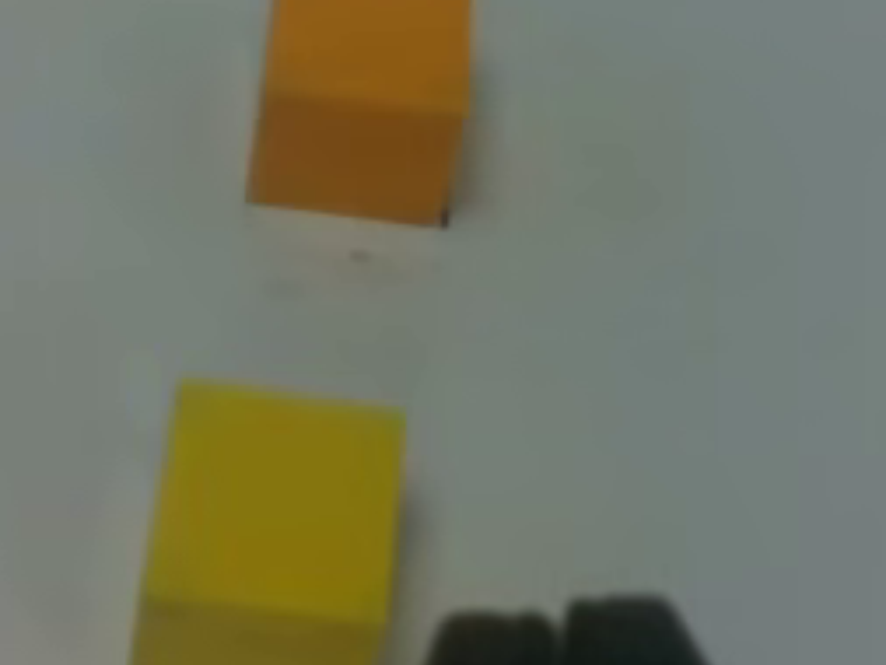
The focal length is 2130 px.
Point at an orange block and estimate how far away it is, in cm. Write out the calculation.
Position in the image: (365, 85)
Edges: (263, 69), (468, 94)
Span in pixels = √((468 − 263)² + (94 − 69)²) = 207 px
Physical span ≈ 4.1 cm
Depth = focal length × physical span ÷ span in pixels = 2130 × 4.1 ÷ 207 = 42.2 cm
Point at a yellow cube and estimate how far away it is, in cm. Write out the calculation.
Position in the image: (264, 603)
Edges: (152, 532), (395, 566)
Span in pixels = √((395 − 152)² + (566 − 532)²) = 245 px
Physical span ≈ 4.1 cm
Depth = focal length × physical span ÷ span in pixels = 2130 × 4.1 ÷ 245 = 35.6 cm
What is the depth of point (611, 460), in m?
0.423
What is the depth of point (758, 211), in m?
0.470
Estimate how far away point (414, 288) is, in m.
0.439
